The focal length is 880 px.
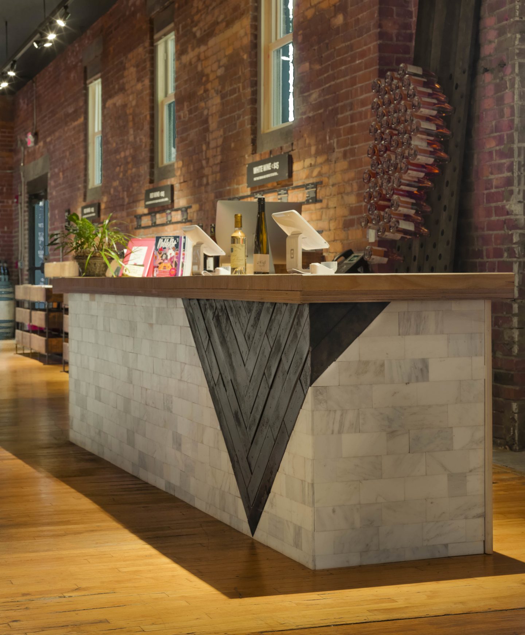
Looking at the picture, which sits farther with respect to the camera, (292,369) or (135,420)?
(135,420)

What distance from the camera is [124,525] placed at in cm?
345

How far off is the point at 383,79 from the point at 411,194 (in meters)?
0.85

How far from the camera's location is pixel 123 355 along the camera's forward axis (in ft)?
15.0

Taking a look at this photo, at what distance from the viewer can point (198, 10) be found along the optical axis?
28.5 ft

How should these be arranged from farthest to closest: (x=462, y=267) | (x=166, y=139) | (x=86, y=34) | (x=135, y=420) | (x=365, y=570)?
(x=86, y=34) → (x=166, y=139) → (x=462, y=267) → (x=135, y=420) → (x=365, y=570)

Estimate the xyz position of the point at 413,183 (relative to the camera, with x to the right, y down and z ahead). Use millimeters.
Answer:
(897, -793, 5191)

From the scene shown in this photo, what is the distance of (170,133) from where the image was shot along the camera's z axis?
9.90 m

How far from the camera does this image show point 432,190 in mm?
5293

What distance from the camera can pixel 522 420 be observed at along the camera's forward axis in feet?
16.1

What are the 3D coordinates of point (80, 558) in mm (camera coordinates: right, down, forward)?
(-627, 833, 3025)

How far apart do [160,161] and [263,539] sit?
7.45 m

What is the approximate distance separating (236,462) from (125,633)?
1.08 metres

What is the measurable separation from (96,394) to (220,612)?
2713 millimetres

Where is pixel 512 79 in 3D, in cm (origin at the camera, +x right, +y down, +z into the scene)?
(139, -133, 489)

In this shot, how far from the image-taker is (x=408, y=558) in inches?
115

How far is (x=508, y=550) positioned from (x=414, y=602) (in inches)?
27.4

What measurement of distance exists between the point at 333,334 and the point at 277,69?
5127mm

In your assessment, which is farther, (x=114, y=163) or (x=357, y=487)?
(x=114, y=163)

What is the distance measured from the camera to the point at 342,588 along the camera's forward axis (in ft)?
8.67

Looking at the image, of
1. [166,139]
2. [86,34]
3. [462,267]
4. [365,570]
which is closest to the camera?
[365,570]

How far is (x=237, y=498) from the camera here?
333cm

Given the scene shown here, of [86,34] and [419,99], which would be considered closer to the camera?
[419,99]
